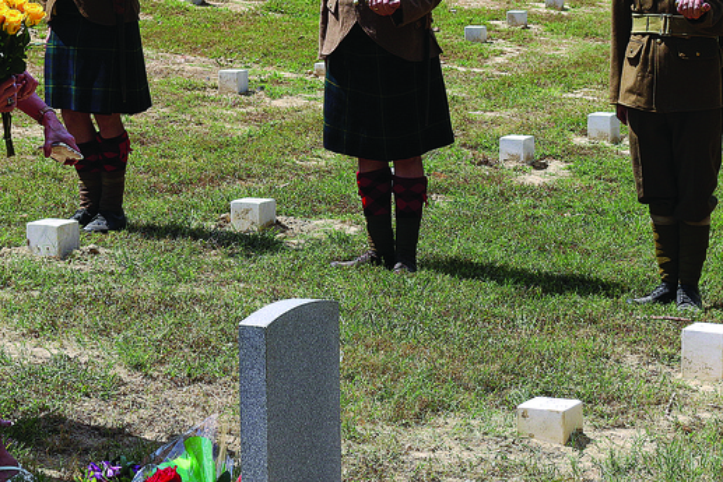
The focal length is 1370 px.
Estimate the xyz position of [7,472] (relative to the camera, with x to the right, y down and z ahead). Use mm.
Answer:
(-1296, 848, 5152)

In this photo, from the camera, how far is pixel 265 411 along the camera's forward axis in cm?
431

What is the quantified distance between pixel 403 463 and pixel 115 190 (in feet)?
12.7

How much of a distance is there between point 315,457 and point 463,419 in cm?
163

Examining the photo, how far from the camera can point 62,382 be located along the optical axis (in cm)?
633

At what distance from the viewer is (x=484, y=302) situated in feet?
24.8

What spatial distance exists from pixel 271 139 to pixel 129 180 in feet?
6.12

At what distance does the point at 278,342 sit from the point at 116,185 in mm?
4760

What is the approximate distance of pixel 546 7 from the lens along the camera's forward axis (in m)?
18.7

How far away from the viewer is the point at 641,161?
299 inches

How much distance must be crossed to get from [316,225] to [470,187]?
166 cm

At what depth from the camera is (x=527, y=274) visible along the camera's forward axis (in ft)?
26.8

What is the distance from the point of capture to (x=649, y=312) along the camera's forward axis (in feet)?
24.6

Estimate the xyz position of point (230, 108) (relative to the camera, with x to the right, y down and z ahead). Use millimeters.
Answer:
(-1238, -1253, 12960)

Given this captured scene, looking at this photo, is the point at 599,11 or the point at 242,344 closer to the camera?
the point at 242,344

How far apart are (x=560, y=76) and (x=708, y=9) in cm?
806

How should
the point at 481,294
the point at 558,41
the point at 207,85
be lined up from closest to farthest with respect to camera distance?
the point at 481,294 < the point at 207,85 < the point at 558,41

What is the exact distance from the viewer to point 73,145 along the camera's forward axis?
5.80 meters

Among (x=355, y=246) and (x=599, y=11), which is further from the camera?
(x=599, y=11)

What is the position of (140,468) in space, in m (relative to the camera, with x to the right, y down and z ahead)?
(-0.80, 0.82, 5.07)

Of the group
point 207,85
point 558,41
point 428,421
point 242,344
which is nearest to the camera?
point 242,344

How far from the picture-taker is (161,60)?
14.7m

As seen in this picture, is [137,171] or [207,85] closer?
[137,171]
